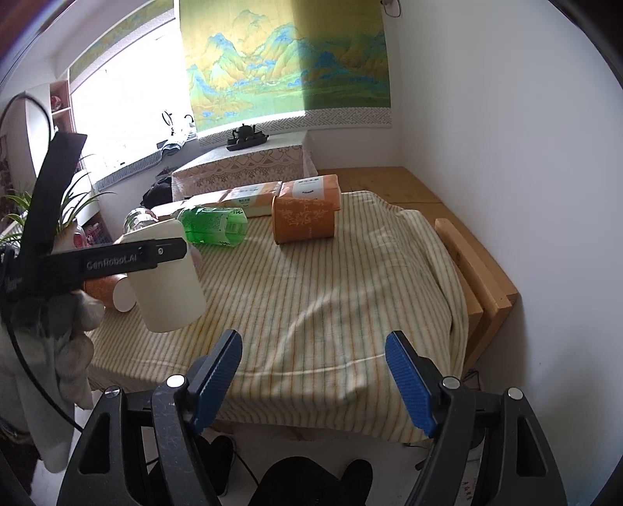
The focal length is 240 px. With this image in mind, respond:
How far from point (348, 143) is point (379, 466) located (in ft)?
6.260

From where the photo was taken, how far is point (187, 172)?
41.73 inches

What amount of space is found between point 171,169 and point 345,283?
1990mm

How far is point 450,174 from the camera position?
0.999 metres

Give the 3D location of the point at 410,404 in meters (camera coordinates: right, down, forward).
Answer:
(0.039, 0.054, 0.079)

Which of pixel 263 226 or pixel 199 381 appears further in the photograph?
pixel 263 226

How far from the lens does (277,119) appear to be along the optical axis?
1475mm

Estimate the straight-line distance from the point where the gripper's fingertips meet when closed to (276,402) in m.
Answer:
0.102

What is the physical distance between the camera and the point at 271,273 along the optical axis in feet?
1.029

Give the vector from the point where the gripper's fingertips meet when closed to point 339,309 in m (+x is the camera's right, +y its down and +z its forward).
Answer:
(0.026, 0.004, 0.114)

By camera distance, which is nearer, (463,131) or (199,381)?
(199,381)

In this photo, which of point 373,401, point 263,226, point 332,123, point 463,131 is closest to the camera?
point 373,401

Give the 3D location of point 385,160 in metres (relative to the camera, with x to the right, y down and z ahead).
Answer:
(0.561, -0.842, 1.664)

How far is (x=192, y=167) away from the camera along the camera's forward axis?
3.425 feet

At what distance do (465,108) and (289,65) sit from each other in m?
1.200

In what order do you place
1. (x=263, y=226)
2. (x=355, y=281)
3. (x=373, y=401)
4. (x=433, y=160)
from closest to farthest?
(x=373, y=401) < (x=355, y=281) < (x=263, y=226) < (x=433, y=160)

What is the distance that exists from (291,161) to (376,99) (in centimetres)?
95.9

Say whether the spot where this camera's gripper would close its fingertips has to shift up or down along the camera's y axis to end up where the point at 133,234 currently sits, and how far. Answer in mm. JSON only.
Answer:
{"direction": "up", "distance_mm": 69}

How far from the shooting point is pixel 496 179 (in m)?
0.646

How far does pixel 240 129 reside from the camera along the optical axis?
115.9cm

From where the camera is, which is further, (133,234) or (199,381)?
(133,234)

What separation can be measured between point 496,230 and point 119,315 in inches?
43.46

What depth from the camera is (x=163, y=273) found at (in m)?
0.181

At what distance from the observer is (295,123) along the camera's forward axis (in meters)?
1.498

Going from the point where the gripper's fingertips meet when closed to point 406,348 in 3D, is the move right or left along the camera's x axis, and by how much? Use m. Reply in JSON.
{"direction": "right", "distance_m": 0.041}

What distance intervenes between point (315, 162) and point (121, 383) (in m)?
1.793

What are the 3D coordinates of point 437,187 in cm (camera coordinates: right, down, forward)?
(70.1, -46.3, 116.0)
